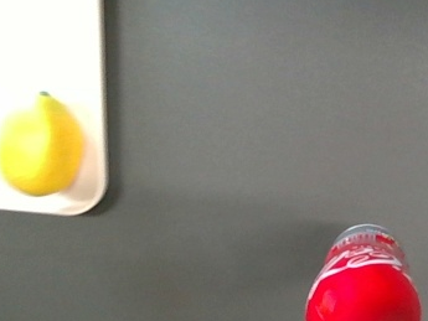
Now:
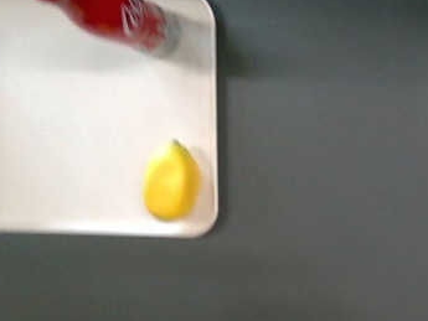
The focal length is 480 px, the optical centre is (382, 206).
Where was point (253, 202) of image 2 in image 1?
[152, 177]
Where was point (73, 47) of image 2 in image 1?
out of view
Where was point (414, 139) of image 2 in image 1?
[363, 106]
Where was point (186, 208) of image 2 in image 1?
[61, 181]
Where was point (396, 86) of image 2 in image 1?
[341, 33]
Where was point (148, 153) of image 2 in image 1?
[14, 105]
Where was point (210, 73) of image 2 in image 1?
[94, 3]
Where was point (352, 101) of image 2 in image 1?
[283, 51]
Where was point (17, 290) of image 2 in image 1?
out of view
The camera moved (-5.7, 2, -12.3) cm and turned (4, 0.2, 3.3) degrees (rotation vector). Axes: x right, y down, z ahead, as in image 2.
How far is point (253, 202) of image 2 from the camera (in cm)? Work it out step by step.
Same point in image 1: (152, 177)
Lens distortion: small
With the camera's turn undone = (152, 177) rotated by (-4, -0.2, -3.3) degrees = (150, 224)
Shift in x = 150 - 253 = -103 px
Pixels from centre = 150 - 382 = -232 px
Depth = (focal length * move right - pixels from centre * move ahead) / shift = (480 * (-5.7) - (-232) * (-12.3)) / (-103) = (-2736 - 2853.6) / (-103) = -5589.6 / (-103) = 54.3 cm
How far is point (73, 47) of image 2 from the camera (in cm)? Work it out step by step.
Same point in image 1: out of view, so can't triangulate
Estimated depth ≈ 51.5 cm
